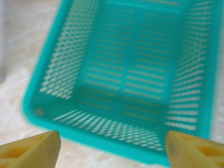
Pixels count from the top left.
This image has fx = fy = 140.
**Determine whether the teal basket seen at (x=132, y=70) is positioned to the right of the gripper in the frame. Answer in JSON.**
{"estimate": true}

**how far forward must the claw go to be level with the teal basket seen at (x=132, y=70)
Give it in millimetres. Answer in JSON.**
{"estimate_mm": 218}

